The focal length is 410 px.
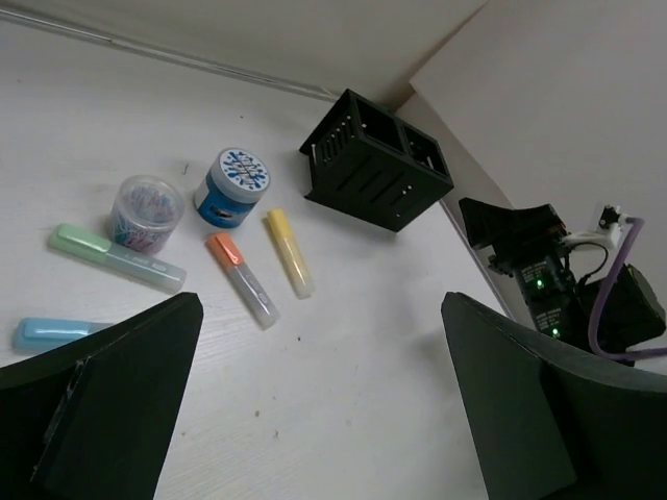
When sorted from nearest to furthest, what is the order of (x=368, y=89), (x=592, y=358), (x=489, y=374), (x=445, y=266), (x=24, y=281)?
(x=592, y=358) → (x=489, y=374) → (x=24, y=281) → (x=445, y=266) → (x=368, y=89)

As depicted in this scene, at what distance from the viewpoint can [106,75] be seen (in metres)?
0.493

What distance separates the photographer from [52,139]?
40.6 cm

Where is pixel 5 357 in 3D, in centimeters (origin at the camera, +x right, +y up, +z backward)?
(-24.1, -7.4, -29.4)

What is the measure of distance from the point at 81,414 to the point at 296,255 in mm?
430

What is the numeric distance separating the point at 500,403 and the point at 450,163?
868 mm

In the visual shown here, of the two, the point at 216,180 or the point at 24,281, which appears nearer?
the point at 24,281

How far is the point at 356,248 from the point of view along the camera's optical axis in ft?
2.016

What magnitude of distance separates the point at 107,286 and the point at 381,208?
40.9cm

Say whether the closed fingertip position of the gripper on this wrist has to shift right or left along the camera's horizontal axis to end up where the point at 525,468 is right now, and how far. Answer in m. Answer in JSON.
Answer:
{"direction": "right", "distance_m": 0.047}

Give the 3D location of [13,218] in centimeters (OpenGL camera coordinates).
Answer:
(-27.8, 3.2, -34.6)

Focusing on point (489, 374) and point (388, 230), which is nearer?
point (489, 374)

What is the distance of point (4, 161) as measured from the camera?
1.202 ft

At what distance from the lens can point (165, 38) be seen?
597mm

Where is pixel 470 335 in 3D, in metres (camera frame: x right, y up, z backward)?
(0.040, -0.024, -0.121)

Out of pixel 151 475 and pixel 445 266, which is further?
pixel 445 266

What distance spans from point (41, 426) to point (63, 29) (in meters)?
0.588

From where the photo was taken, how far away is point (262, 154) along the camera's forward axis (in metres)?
0.594

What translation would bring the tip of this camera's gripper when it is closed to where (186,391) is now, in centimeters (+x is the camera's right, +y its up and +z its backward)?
(-12.7, -10.3, -20.9)

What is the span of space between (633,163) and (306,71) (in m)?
0.606

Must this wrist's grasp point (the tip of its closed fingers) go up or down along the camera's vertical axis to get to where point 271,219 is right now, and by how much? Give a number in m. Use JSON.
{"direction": "up", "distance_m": 0.063}

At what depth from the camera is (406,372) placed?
54.1 centimetres

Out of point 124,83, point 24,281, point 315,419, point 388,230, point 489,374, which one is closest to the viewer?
point 489,374

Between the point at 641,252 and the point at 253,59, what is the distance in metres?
0.747

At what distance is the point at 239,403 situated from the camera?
38.2cm

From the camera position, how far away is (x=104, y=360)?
0.293 feet

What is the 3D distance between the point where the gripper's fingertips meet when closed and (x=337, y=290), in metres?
0.393
